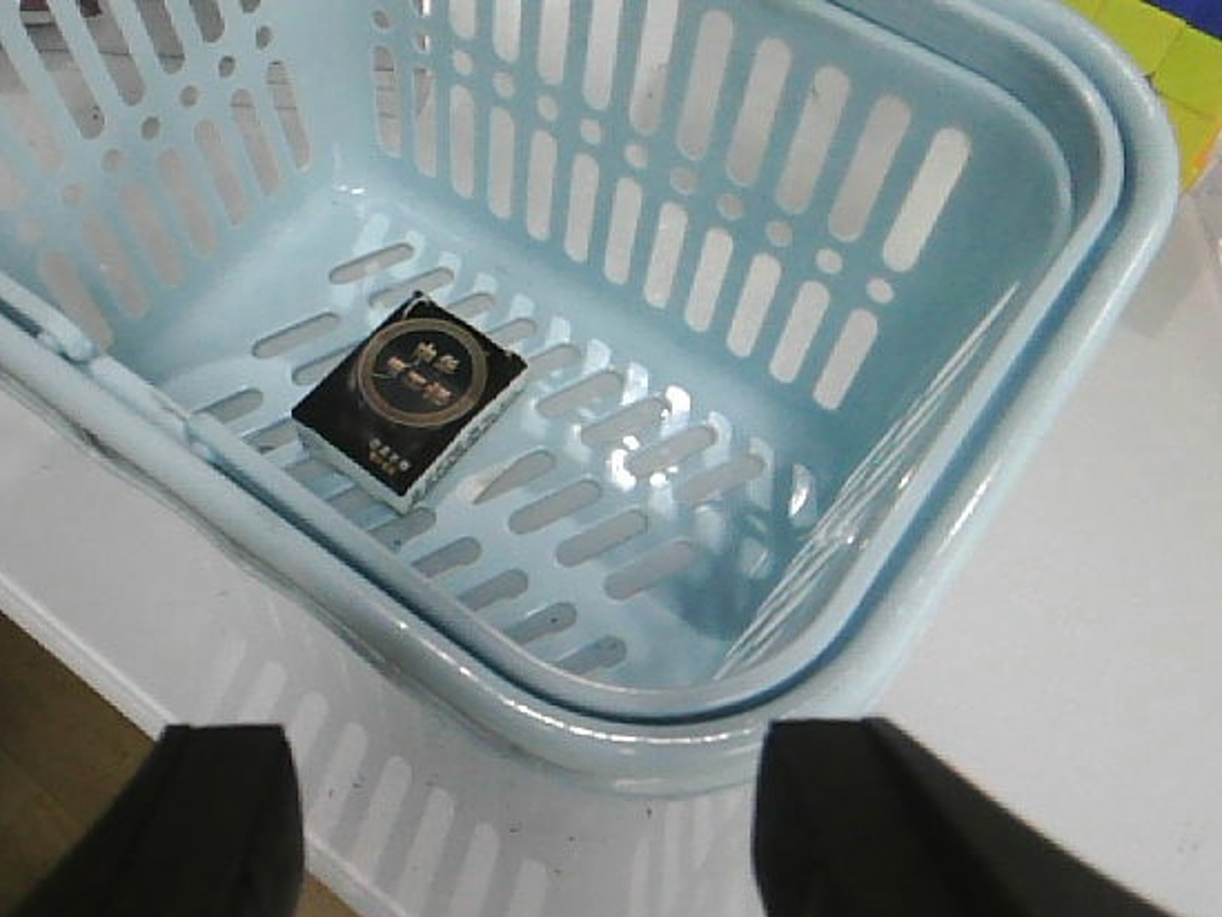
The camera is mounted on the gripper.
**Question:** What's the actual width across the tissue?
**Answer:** 76 mm

